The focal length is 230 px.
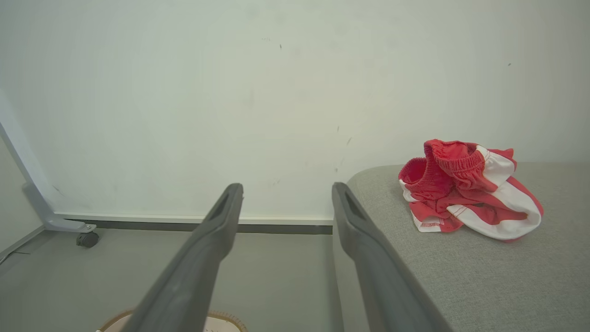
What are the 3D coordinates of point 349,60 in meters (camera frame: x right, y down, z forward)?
(0.135, -0.307, 0.551)

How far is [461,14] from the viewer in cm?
48.1

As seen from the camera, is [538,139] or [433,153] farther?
[538,139]

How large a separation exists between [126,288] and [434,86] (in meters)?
1.03

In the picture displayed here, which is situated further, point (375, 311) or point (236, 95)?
point (236, 95)

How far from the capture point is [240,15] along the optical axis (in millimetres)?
519

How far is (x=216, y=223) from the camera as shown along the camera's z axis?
91 millimetres

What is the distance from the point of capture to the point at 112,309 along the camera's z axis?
0.58 metres

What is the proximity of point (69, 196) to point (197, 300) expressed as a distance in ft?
3.64

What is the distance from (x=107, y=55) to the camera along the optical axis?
22.77 inches

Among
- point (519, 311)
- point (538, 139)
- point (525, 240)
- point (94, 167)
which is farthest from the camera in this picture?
point (94, 167)

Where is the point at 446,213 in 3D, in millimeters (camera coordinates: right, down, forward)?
(222, 44, 322)

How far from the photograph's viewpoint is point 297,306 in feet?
1.94

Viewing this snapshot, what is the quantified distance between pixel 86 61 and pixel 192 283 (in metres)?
0.84

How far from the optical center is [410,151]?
649mm

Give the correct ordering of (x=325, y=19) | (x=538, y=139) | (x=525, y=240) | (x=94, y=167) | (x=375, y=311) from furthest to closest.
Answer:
(x=94, y=167)
(x=538, y=139)
(x=325, y=19)
(x=525, y=240)
(x=375, y=311)

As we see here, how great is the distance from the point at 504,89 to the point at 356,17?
16.73 inches

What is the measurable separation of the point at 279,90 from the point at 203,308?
1.960ft

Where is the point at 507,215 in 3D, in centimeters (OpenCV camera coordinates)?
(27.3, 4.1, 27.5)

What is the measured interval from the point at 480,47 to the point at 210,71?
2.217 ft

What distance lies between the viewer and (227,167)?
0.71 meters

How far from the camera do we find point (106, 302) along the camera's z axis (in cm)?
60.1

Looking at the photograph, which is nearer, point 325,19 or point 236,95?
point 325,19
